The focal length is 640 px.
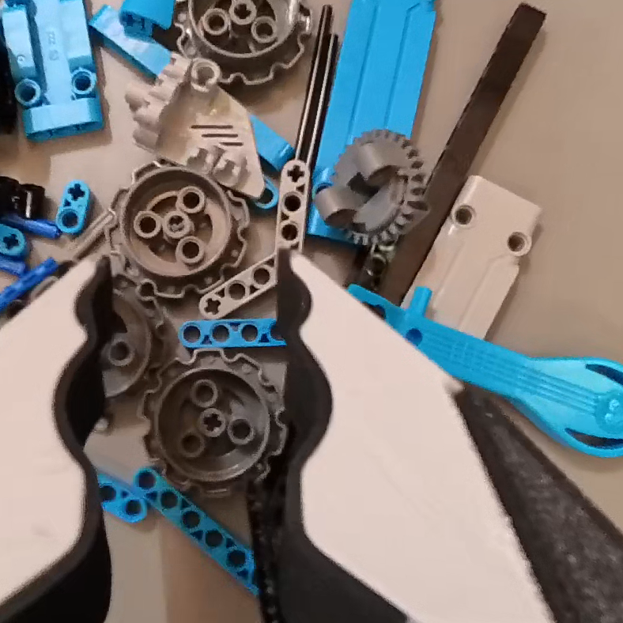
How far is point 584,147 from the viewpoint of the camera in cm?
20.4

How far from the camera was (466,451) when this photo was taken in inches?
3.45

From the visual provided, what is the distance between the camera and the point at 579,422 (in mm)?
182

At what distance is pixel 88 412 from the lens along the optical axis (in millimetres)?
100

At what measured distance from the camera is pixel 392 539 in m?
0.07

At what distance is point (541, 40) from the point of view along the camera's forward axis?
0.673ft

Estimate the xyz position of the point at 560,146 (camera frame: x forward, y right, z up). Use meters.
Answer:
(0.203, 0.069, 0.048)

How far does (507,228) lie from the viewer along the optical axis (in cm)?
18.9

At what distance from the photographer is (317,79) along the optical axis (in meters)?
0.19

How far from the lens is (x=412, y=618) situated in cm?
6.6
